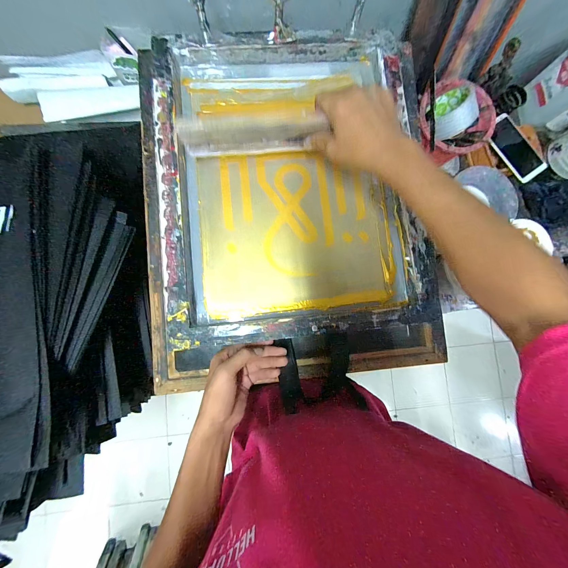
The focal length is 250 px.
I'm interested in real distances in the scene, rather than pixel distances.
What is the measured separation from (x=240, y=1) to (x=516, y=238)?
632mm

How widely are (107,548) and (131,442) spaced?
0.457 m

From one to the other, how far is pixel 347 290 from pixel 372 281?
0.150ft

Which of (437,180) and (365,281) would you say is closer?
(437,180)

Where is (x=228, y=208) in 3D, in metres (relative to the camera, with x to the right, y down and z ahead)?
(-0.093, -0.125, 0.409)

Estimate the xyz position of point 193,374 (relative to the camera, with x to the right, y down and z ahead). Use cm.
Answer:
(-15.2, 15.2, 41.3)

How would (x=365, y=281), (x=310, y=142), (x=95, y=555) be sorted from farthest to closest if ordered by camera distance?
(x=95, y=555)
(x=365, y=281)
(x=310, y=142)

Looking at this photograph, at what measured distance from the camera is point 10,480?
34.0 cm

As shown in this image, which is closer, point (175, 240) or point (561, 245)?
point (175, 240)

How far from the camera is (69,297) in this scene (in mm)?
330

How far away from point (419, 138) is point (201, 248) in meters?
0.445

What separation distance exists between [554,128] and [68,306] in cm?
111.4

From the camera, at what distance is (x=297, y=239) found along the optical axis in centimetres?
41.3

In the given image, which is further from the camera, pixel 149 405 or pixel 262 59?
pixel 149 405

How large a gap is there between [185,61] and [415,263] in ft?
1.661

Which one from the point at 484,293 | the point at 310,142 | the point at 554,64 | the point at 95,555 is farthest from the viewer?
the point at 95,555

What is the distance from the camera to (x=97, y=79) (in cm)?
55.3

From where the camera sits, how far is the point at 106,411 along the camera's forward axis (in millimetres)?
397

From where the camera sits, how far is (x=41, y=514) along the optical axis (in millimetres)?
1270

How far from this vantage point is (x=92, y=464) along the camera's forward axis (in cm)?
143.2

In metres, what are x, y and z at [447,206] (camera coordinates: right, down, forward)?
(0.173, -0.082, 0.261)

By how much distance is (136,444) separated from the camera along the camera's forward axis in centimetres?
151.1

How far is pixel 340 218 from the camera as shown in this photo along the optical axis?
1.372 feet
